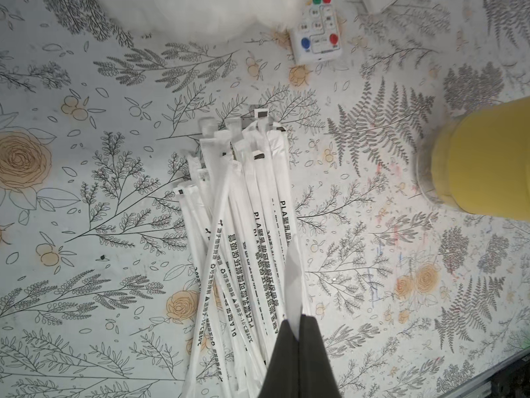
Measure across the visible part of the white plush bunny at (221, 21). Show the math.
Physical span ≈ 13.1 cm
Endpoints: (118, 21), (298, 21)
Span in pixels = 298 - 118 = 180 px
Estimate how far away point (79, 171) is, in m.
0.17
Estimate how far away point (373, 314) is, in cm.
28.0
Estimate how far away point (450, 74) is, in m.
0.29
